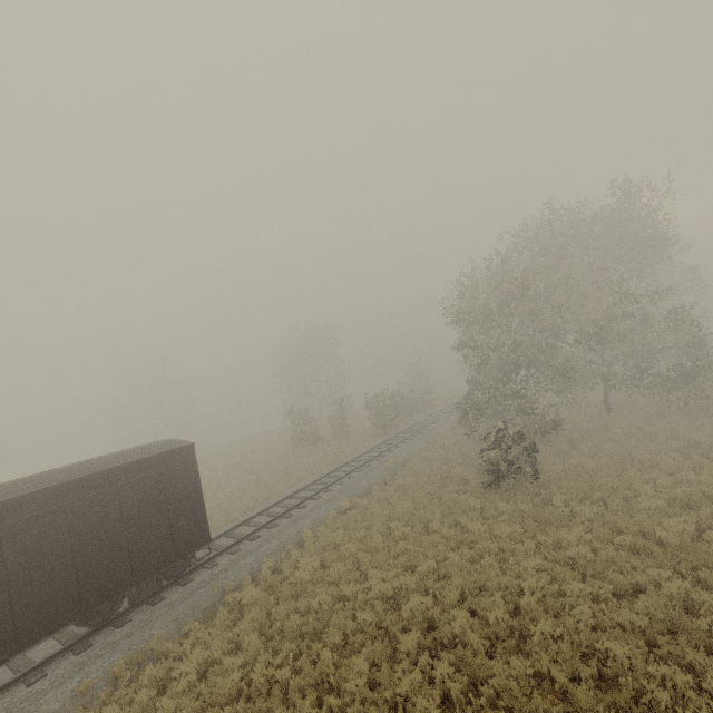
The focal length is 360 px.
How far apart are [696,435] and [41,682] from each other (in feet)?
88.4

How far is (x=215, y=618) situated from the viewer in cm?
1082

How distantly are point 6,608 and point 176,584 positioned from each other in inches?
197

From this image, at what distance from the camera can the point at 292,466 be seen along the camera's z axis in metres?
28.5

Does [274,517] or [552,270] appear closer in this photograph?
[274,517]

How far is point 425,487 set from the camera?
1792 cm

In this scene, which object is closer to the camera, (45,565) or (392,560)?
(45,565)

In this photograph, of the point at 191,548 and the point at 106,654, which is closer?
the point at 106,654

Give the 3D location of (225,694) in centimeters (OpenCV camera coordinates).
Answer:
(-298, 771, 812)

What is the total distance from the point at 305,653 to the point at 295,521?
7.79m

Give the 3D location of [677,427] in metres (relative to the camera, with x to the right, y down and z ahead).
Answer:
(17.09, 3.76, 18.95)

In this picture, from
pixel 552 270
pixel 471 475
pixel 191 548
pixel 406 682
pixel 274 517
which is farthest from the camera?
pixel 552 270

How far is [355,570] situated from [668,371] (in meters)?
21.9

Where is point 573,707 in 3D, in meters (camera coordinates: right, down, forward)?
(4.03, 6.54, 6.64)

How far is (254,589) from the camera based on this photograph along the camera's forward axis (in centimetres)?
1151

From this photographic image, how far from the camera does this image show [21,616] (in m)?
8.84

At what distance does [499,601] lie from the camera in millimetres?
9070

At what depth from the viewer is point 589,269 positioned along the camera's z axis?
21984 mm

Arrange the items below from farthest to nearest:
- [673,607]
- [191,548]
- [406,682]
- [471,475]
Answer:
[471,475]
[191,548]
[673,607]
[406,682]

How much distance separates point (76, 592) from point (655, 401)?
3306 centimetres

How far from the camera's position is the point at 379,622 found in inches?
377
